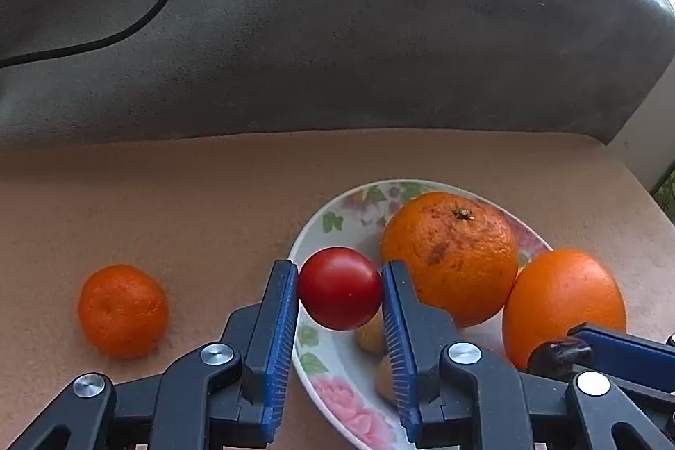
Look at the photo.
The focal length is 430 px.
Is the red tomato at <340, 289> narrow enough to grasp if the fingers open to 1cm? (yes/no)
no
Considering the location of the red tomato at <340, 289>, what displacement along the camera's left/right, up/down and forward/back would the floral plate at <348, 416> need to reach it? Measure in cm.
left by 0.3cm, up by 6.4cm, back by 3.4cm
